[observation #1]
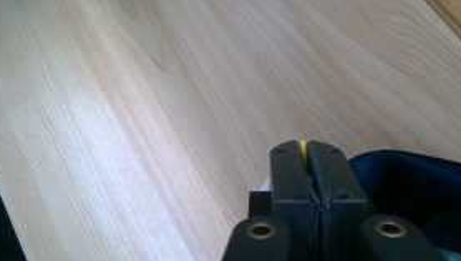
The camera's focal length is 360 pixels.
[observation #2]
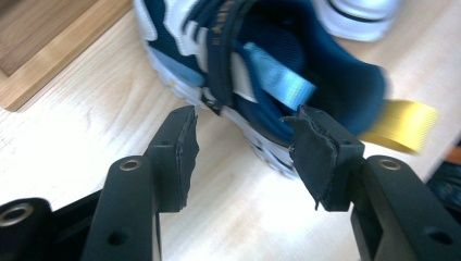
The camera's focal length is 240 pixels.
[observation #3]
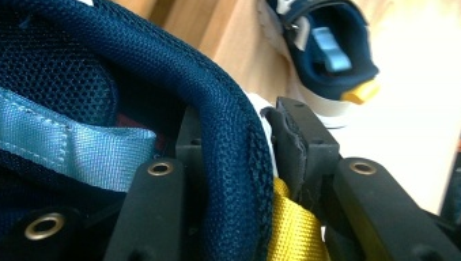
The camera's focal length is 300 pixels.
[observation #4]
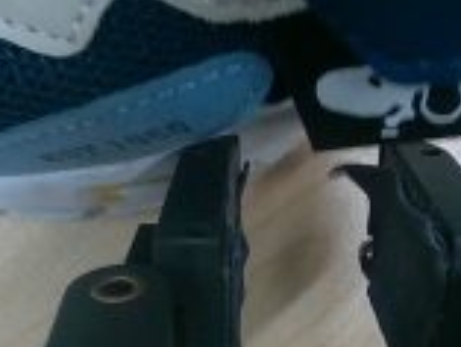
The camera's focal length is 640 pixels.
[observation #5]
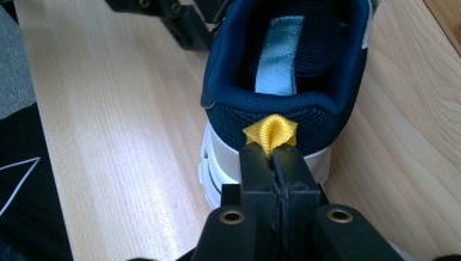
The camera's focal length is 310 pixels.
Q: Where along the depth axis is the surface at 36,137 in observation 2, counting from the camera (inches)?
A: 8.0
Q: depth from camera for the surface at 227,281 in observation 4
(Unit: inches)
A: 3.1
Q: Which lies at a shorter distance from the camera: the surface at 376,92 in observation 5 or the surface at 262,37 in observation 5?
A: surface at 262,37 in observation 5
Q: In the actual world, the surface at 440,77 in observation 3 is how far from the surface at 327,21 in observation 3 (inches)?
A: 6.5
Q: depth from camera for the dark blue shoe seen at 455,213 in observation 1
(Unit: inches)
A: 4.6
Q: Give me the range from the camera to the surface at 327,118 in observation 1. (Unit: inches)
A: 8.8
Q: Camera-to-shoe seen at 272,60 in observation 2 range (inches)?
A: 5.9
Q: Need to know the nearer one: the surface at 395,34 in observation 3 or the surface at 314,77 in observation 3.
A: surface at 314,77 in observation 3
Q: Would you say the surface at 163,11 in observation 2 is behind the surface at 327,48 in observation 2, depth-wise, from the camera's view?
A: yes
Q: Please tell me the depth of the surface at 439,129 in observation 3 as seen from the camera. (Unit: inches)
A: 13.6
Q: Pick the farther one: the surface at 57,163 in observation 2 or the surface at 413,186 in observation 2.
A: surface at 57,163 in observation 2
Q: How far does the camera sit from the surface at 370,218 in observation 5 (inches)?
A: 7.6
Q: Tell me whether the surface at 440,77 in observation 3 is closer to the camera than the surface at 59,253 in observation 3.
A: no
